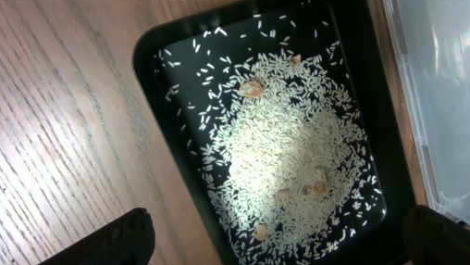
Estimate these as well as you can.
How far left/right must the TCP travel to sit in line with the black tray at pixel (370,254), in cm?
10.1 cm right
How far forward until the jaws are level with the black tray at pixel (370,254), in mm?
155 mm
